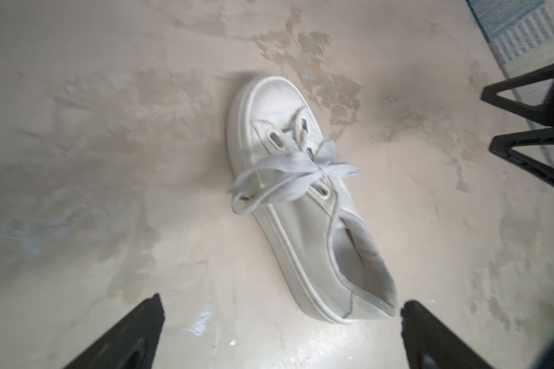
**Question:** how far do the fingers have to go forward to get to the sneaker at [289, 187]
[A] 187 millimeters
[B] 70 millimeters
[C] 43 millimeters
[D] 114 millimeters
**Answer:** [D]

